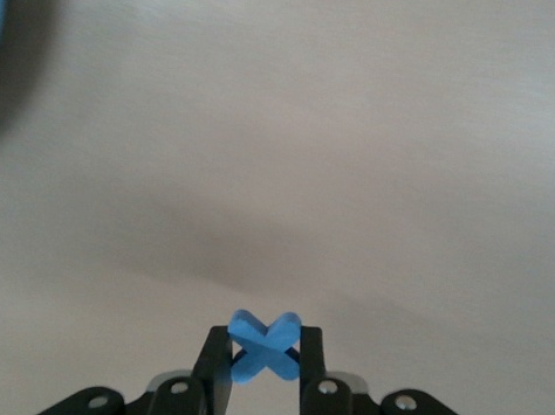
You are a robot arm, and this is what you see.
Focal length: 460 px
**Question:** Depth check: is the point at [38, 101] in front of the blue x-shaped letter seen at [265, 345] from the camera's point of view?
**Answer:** No.

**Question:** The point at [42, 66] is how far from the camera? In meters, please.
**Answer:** Somewhere near 0.209 meters.

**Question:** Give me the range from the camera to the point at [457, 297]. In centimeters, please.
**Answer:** Approximately 21.0 centimeters.

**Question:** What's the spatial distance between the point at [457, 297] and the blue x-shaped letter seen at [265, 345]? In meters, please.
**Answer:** Approximately 0.106 meters.

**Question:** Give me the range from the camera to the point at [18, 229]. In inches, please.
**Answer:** Maybe 9.2 inches.

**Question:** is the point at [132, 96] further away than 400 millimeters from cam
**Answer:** No.

